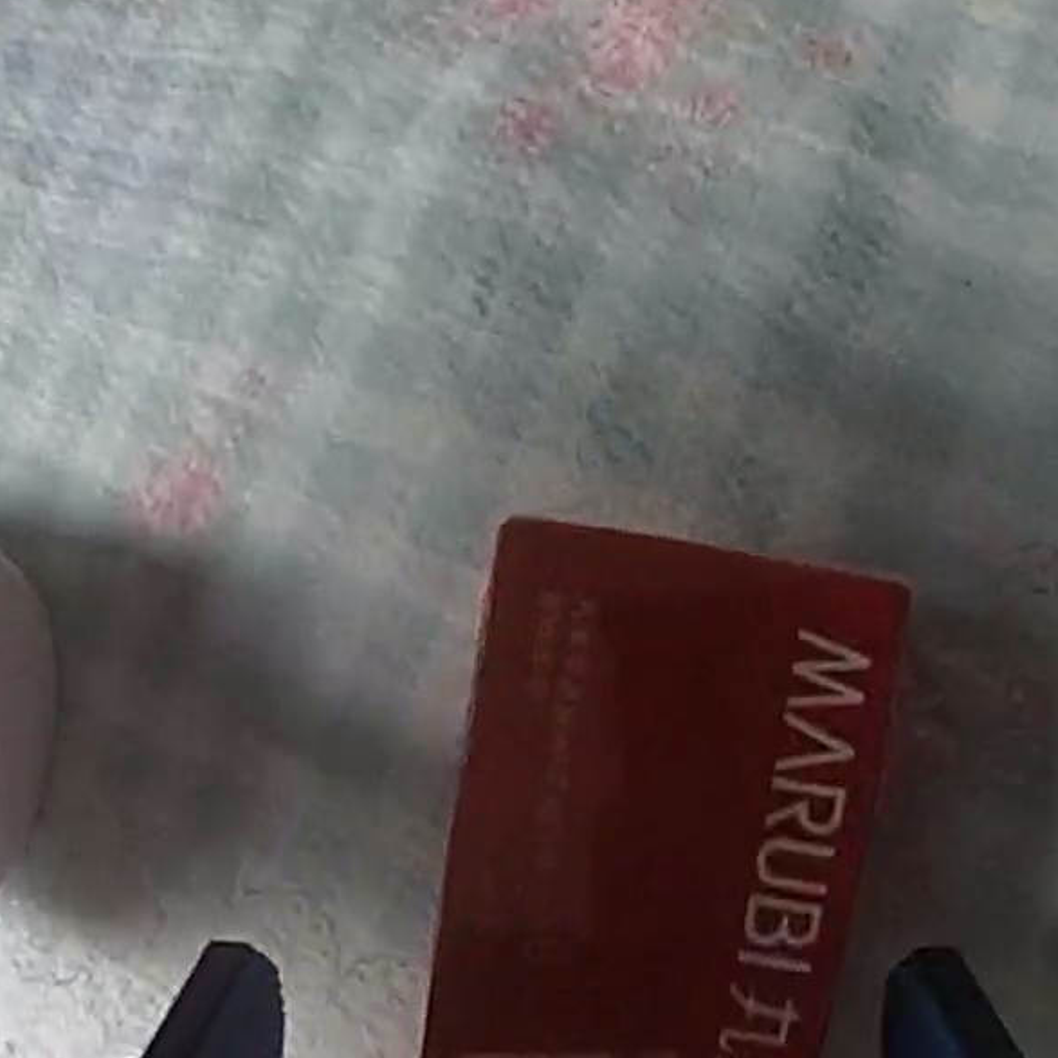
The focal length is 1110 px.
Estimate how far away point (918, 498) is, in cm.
13.1
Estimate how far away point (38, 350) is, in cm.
16.7
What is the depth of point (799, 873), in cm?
10.2
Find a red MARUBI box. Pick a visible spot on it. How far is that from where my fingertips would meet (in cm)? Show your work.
Where the fingertips would meet: at (578, 992), depth ≈ 12.9 cm
Red MARUBI box: at (651, 974), depth ≈ 10.5 cm
Forward = object depth − fingertip depth = 10.5 − 12.9 = -2.4 cm
Right of the fingertips ≈ 0.7 cm
Down from the fingertips ≈ -0.9 cm
Distance = √(forward² + right² + down²) = √((-2.4)² + 0.7² + (-0.9)²) = 2.7 cm
